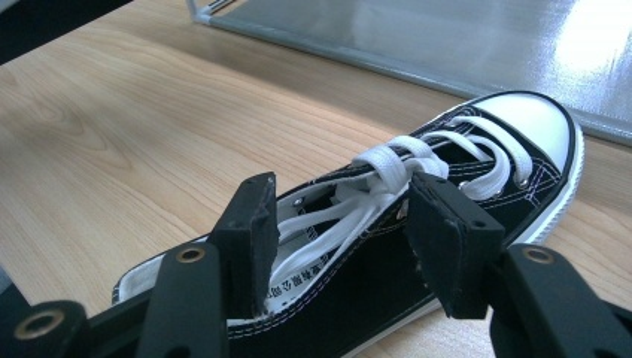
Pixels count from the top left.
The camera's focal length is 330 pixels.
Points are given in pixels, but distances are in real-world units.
The straight-line distance between point (x=166, y=208) and point (x=406, y=96) is 8 inches.
From where the picture was taken, point (x=406, y=96) is about 11 inches away.
Of point (x=619, y=154) and point (x=61, y=328), the more distant from the viewpoint is point (x=619, y=154).
